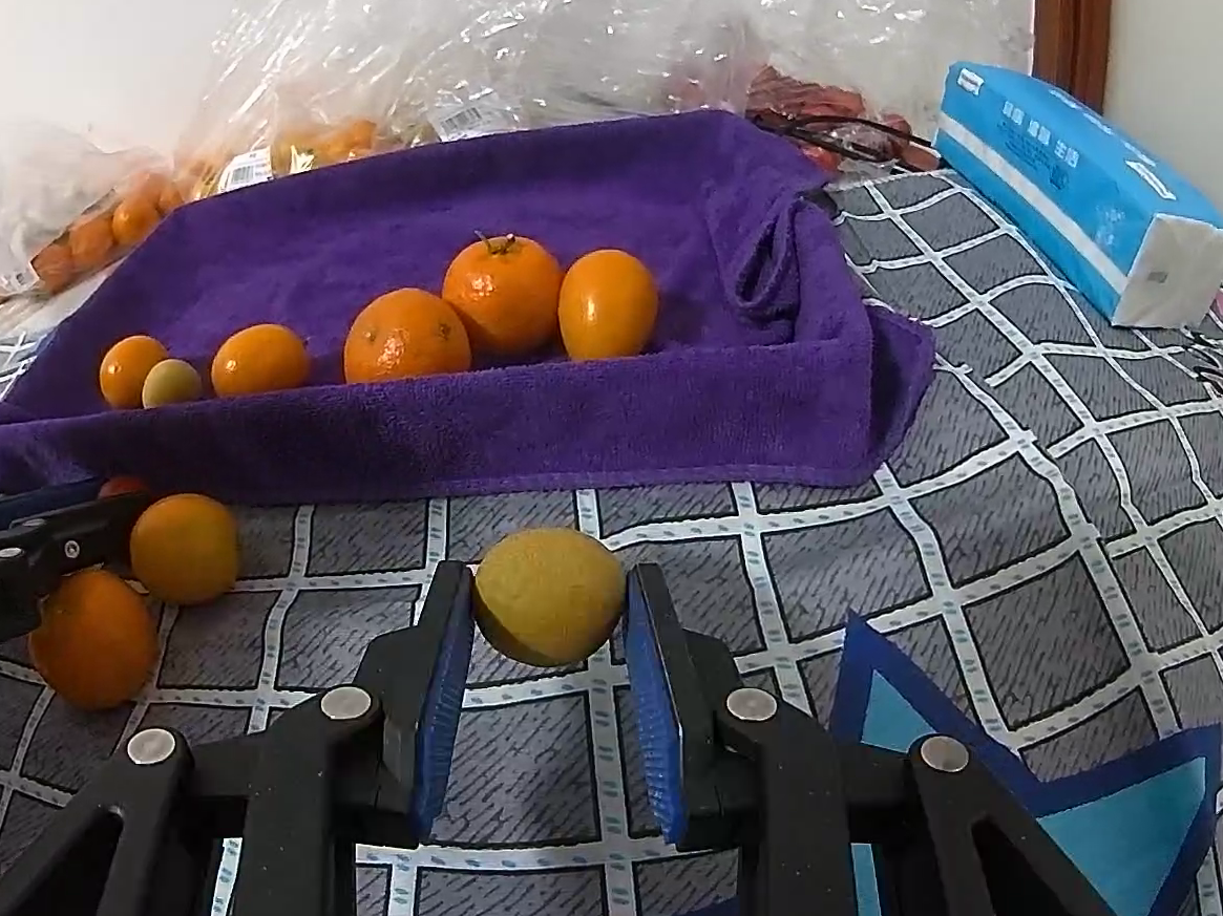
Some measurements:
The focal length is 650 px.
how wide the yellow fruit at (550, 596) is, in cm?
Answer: 2.6 cm
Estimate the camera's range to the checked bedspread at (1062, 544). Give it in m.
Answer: 0.119 m
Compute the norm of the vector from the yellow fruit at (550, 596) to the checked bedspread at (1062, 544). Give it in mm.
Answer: 127 mm
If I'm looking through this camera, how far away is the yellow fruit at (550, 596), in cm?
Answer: 10.7 cm
